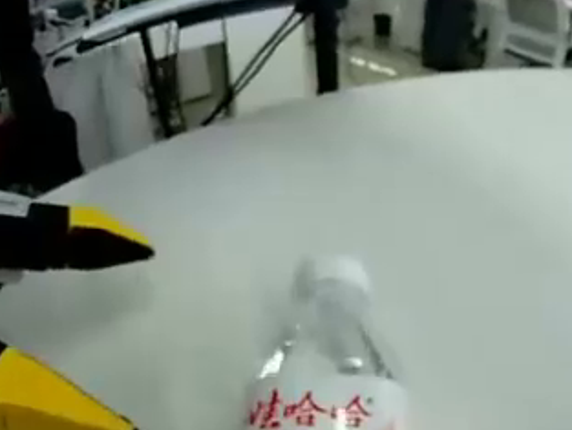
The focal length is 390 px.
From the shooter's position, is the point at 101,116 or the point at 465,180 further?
the point at 101,116

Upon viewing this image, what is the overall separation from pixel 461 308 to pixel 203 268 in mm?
145

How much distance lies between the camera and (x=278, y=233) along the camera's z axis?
24.1cm

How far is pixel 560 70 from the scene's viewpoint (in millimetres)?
631

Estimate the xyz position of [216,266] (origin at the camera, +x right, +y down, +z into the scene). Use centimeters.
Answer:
(-4.1, 2.9, 22.3)

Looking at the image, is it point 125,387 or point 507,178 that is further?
point 507,178

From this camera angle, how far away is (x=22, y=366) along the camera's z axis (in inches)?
3.44

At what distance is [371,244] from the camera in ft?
0.735

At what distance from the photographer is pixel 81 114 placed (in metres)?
1.401

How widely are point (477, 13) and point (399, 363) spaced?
341.6cm

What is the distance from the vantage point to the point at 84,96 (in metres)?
1.370

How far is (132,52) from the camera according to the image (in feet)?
4.426

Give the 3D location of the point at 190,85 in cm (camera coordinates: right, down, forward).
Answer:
(-50.9, -71.5, 197.8)

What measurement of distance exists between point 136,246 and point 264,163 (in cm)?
15.5

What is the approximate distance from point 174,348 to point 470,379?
0.465ft

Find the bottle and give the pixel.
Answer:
[326, 324]

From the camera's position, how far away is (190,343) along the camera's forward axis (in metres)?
0.180

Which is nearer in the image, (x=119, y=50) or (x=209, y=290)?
(x=209, y=290)
